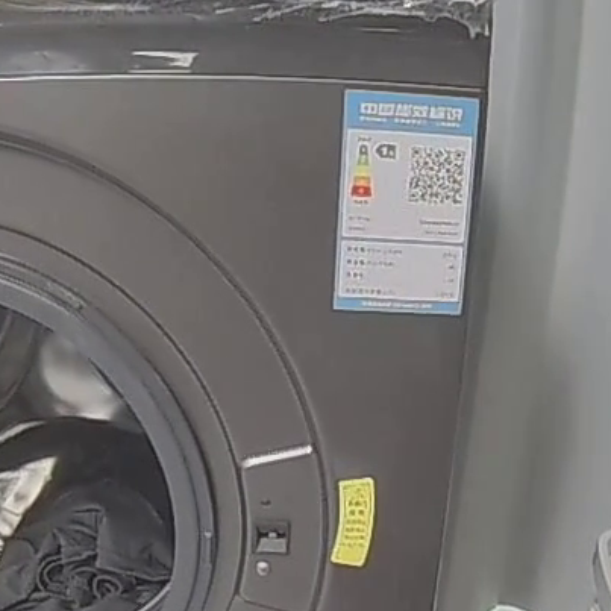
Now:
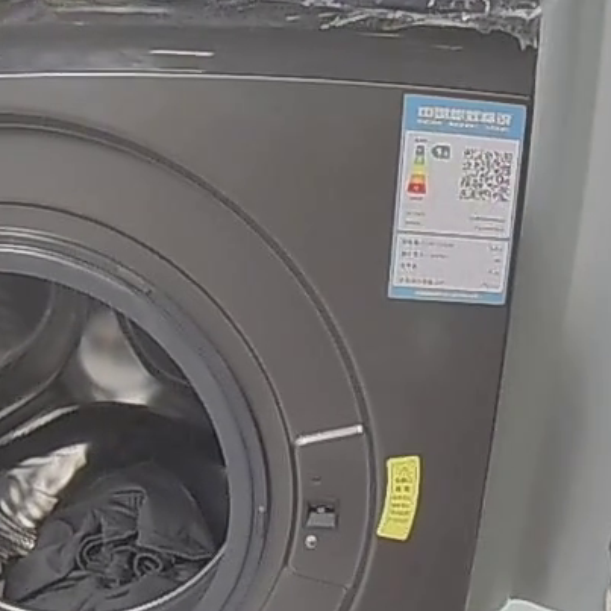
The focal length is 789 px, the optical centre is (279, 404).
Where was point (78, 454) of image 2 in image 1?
[45, 469]
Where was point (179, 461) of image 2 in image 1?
[143, 478]
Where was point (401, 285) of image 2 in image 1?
[347, 296]
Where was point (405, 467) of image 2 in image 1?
[358, 489]
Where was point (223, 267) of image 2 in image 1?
[159, 280]
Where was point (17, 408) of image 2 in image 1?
out of view
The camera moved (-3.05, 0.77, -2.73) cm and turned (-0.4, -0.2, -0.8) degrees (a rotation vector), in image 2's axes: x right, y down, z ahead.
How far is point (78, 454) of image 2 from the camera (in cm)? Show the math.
In image 1: (45, 469)
Lens distortion: too large to triangulate
Depth by eye ≈ 81.9 cm
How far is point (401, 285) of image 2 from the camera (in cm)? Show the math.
In image 1: (347, 296)
Lens distortion: small
Corrected for the turn = (347, 296) rotated by (0.4, 0.2, 0.8) degrees = (351, 291)
Shift in x = 351 - 401 = -50 px
Pixels from centre = 351 - 279 = 72 px
Depth = (focal length · move right - pixels from centre · move ahead) / shift = (789 · (-3.05) - 72 · (-2.73)) / (-50) = (-2406.45 - (-196.56)) / (-50) = -2209.89 / (-50) = 44.2 cm
